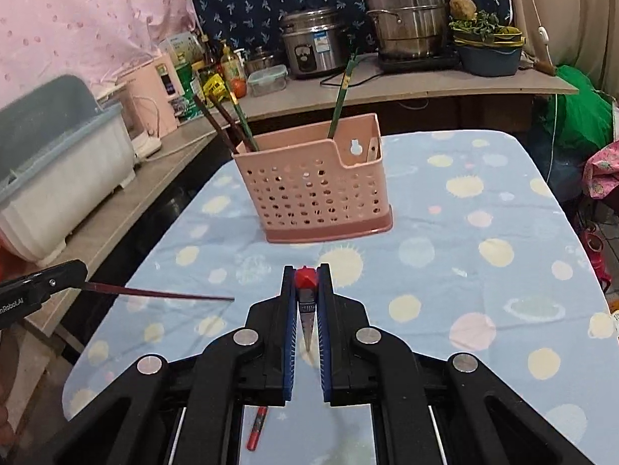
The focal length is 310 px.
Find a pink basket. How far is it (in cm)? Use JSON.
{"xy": [315, 189], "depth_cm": 39.0}
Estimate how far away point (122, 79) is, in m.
0.777
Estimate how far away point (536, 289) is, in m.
0.264
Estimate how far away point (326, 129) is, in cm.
40.6
